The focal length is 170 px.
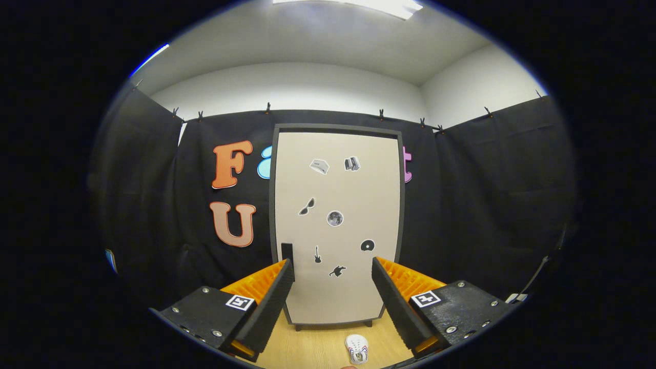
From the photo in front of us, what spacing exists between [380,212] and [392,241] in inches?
4.20

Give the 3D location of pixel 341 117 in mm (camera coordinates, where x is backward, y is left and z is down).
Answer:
(-1067, -60, -588)

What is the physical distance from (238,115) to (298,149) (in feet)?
2.691

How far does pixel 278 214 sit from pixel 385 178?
30.4 cm

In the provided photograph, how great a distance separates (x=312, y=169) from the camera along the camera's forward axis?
1.373 feet

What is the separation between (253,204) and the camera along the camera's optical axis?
0.811 metres

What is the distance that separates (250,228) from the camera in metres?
0.788

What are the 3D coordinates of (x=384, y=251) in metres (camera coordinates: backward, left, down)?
(-0.435, -0.147, 0.196)

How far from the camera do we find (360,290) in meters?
0.423

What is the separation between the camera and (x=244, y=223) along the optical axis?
2.572ft

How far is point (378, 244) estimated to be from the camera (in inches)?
17.07

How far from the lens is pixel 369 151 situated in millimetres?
446

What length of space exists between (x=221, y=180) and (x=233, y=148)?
223 millimetres

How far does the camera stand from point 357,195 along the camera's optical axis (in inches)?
17.02

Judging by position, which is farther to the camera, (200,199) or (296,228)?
(200,199)

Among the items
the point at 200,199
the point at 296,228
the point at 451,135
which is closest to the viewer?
the point at 296,228

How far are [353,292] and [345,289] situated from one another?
0.034m

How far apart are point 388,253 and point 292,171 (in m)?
0.373

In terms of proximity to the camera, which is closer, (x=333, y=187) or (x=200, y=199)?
(x=333, y=187)

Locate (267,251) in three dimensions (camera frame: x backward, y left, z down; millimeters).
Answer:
(-800, 349, 373)

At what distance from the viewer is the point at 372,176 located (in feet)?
1.452

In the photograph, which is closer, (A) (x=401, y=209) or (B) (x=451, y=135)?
(A) (x=401, y=209)

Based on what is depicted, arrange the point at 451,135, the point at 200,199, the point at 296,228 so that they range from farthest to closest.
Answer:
1. the point at 451,135
2. the point at 200,199
3. the point at 296,228
